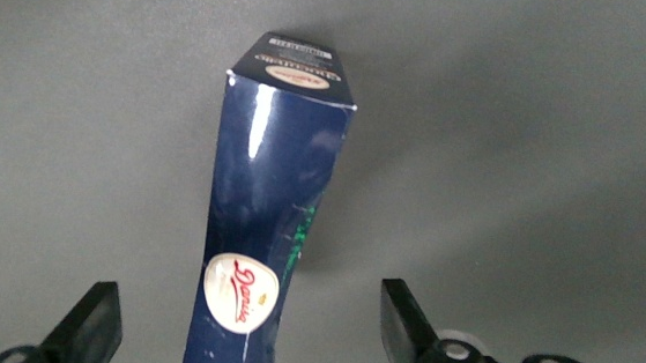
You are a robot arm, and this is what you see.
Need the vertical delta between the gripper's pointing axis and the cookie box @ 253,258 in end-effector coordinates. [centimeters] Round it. 2 up
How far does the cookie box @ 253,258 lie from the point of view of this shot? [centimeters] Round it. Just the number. 14
